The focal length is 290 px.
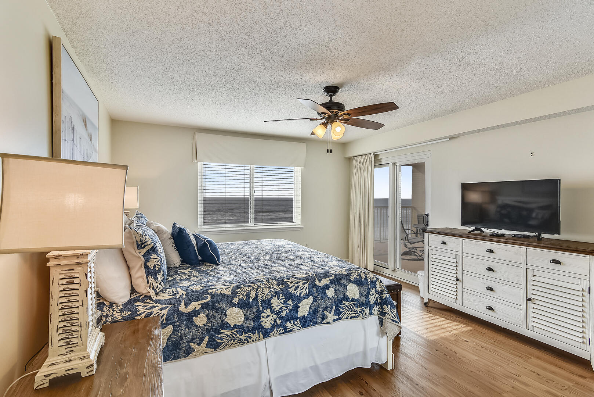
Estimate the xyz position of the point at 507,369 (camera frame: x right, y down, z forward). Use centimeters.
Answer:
(177, 144, 242)

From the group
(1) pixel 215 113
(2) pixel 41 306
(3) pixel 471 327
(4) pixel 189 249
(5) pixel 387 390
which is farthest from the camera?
(1) pixel 215 113

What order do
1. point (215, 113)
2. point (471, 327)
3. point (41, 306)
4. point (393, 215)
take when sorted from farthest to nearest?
point (393, 215)
point (215, 113)
point (471, 327)
point (41, 306)

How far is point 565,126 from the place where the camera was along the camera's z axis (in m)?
3.00

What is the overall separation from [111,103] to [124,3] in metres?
2.13

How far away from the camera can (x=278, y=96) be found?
3223 millimetres

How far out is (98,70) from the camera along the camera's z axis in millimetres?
2578

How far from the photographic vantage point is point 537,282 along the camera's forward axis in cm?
276

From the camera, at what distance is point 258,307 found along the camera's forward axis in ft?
6.57

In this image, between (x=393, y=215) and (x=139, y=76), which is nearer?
(x=139, y=76)

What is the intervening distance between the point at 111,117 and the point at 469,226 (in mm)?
5033

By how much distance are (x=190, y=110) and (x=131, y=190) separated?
125 centimetres

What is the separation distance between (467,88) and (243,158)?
11.1ft

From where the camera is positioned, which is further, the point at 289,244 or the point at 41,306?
the point at 289,244

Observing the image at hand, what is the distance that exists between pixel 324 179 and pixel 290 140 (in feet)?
3.48

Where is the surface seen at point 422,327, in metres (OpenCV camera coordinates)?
(1.41, 1.44, 3.21)

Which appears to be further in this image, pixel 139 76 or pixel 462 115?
pixel 462 115

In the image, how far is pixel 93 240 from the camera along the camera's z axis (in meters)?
0.89

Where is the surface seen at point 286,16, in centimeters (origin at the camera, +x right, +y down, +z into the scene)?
(-7, -115, 181)

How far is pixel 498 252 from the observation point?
10.1ft

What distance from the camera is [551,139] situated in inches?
122

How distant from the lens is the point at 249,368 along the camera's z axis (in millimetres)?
1952

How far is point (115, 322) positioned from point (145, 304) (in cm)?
18
